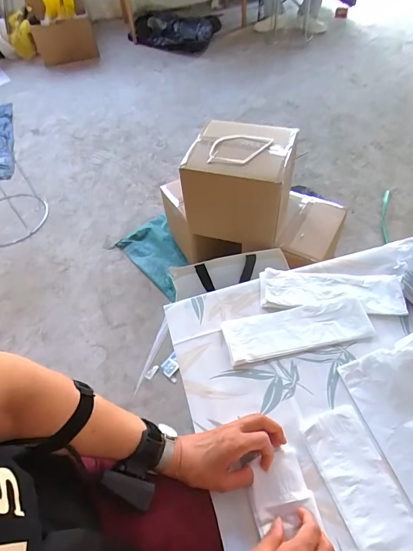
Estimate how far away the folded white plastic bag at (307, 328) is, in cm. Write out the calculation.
Opposite edges: (227, 346), (368, 316)
Actual size ~ 25.5 cm
Size in the image = sqrt((368 - 227)**2 + (346 - 316)**2) = 144 px
Focal length ~ 340 px
Distance = focal length * actual size / size in the image = 340 * 25.5 / 144 = 60.2 cm
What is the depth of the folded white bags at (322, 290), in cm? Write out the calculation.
Opposite edges: (260, 288), (403, 295)
Actual size ~ 27.1 cm
Size in the image = sqrt((403 - 260)**2 + (295 - 288)**2) = 143 px
Distance = focal length * actual size / size in the image = 340 * 27.1 / 143 = 64.4 cm
